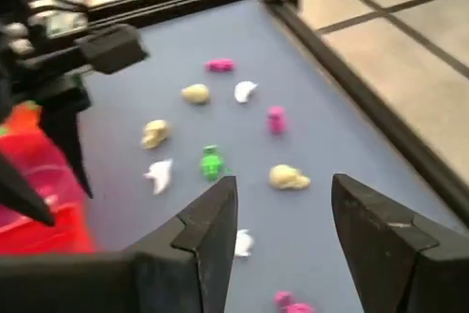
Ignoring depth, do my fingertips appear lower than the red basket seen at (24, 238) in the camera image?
no
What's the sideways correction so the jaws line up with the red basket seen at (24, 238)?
left 7 inches
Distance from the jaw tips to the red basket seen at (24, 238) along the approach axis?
around 4 inches
